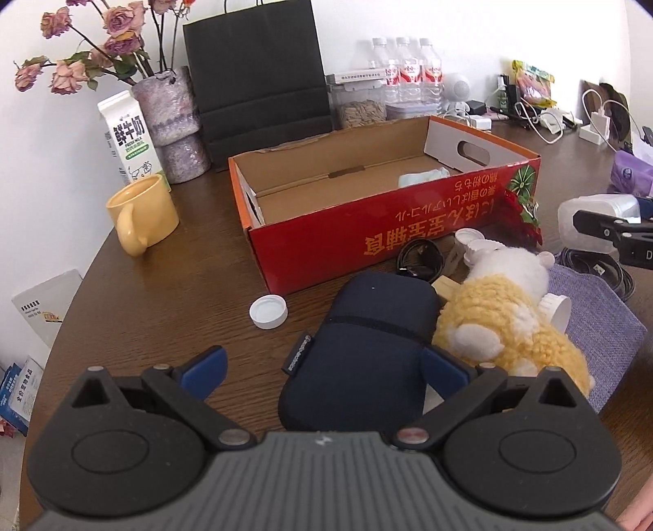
Set the gripper width for the white cap at column 268, row 312: how wide is it? Tell me briefly.
It measures about 3.0 centimeters.
How far does the white cap at column 268, row 312 lie from the point of view of this shot? Tell me briefly.
23.5 centimeters, roughly.
what is distance of the navy fabric case at column 359, row 378 to the camera
Tell me briefly.
The depth is 14.1 centimeters.
Is the red cardboard box or is the yellow-and-white plush toy the farther one from the camera? Tell me briefly.
I think the red cardboard box.
